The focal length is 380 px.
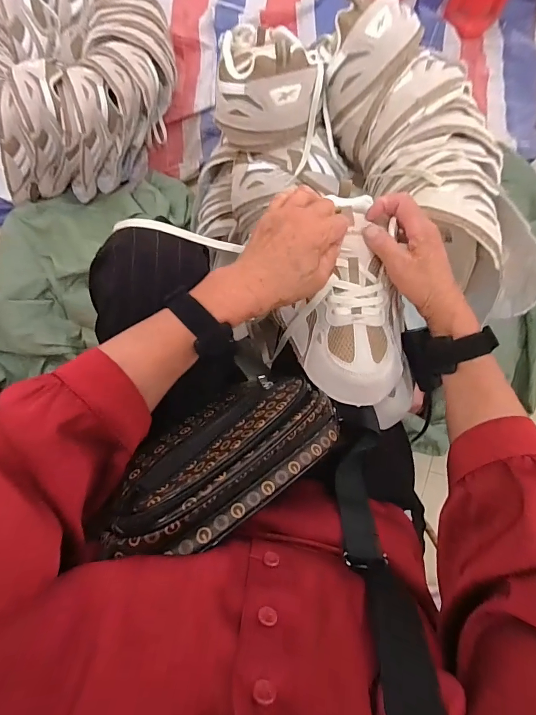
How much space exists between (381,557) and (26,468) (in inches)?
11.33

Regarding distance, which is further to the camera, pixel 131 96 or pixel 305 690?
pixel 131 96

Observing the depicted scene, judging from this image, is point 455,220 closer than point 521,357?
Yes

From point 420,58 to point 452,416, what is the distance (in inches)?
17.30

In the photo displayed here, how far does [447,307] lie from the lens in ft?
1.18

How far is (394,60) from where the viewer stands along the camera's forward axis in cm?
45.3

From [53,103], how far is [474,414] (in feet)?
2.77

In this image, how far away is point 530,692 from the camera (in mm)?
206

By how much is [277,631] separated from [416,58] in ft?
1.99

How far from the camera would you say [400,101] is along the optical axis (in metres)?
0.47

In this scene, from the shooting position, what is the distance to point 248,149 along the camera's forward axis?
1.702 ft

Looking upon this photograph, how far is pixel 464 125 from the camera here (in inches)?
18.02

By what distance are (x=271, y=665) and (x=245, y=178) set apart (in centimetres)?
54.3

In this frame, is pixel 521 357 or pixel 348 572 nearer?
pixel 348 572

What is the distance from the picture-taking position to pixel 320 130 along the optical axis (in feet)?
1.72

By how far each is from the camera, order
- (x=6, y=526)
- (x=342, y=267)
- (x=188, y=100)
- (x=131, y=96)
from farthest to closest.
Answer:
(x=188, y=100) > (x=131, y=96) > (x=342, y=267) > (x=6, y=526)

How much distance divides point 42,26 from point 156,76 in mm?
260

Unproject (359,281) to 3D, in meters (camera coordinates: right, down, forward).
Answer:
(0.096, -0.079, 0.394)

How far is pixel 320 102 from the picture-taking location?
0.50 meters

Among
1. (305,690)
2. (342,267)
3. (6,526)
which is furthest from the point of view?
(342,267)

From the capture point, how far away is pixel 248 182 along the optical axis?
53.9 cm

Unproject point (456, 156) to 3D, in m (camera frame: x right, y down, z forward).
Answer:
(0.219, -0.234, 0.436)

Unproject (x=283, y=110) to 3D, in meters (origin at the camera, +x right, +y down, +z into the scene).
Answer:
(0.019, -0.309, 0.469)
